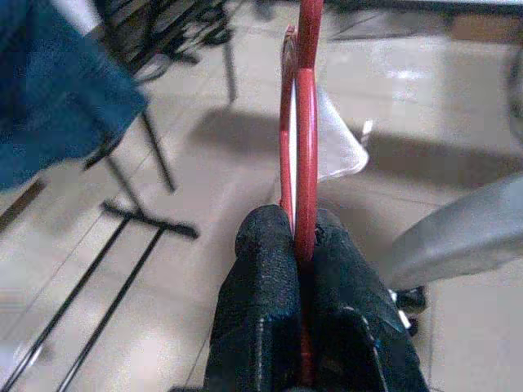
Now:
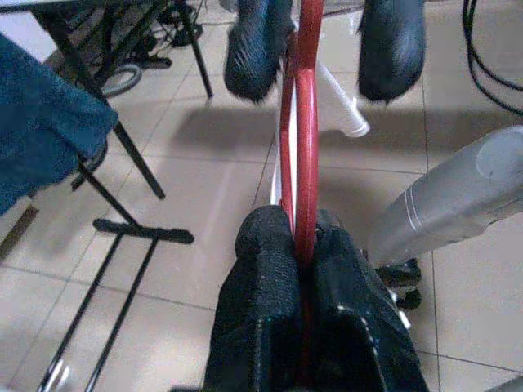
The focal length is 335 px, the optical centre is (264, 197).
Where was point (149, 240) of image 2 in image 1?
[154, 230]
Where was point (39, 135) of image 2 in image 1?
[70, 109]
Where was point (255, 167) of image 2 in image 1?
[265, 173]
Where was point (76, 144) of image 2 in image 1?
[104, 123]
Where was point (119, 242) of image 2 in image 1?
[124, 227]
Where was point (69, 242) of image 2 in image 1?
[72, 221]
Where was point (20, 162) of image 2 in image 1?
[47, 133]
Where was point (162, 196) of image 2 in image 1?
[172, 188]
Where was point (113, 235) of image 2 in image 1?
[119, 220]
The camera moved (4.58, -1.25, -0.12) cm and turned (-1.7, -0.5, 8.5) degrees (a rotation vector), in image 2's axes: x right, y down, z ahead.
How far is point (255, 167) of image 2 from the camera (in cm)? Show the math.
In image 1: (265, 173)
Lens distortion: small
With the camera's turn undone = (265, 173) rotated by (1.7, 0.5, -8.5) degrees = (264, 163)
Parallax in x = 264 − 255 = 9 px, too small to triangulate
Depth ≈ 116.6 cm
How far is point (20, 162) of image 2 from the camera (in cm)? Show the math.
In image 1: (47, 133)
Lens distortion: small
With the camera's turn undone = (47, 133) rotated by (1.7, 0.5, -8.5) degrees = (42, 156)
Parallax in x = 42 − 20 = 22 px
Pixels from centre = 42 − 264 = -222 px
Depth = (focal length × move right − pixels from centre × move ahead) ÷ parallax = (335 × 4.58 − (-222) × (-0.12)) ÷ 22 = (1534.3 − 26.64) ÷ 22 = 1507.66 ÷ 22 = 68.5 cm
